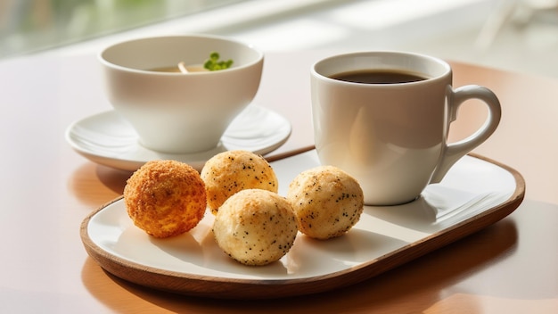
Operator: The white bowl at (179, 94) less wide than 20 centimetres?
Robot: Yes.
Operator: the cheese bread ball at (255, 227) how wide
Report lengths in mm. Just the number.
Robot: 44
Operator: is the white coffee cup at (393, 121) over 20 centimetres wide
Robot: No.
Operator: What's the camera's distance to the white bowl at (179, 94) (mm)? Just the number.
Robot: 833
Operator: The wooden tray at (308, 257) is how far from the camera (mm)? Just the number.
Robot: 680
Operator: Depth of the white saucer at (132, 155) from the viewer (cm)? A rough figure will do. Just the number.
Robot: 85
